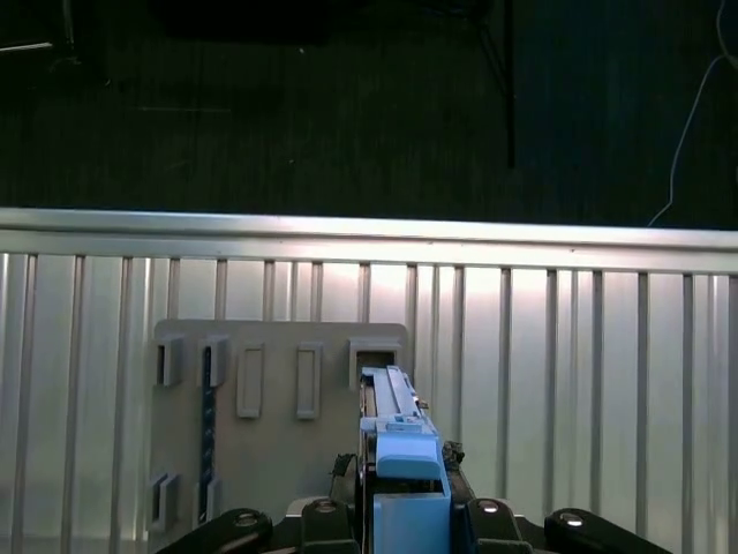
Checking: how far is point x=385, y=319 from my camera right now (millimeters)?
381 millimeters
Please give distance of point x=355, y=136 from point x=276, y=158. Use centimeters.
21.4 centimeters
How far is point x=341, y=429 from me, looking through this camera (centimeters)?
36.9 centimeters
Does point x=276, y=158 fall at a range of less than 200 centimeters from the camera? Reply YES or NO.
YES
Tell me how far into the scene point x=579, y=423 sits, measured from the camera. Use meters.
0.382 meters
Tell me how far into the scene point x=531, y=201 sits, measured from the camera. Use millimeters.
1200 millimeters
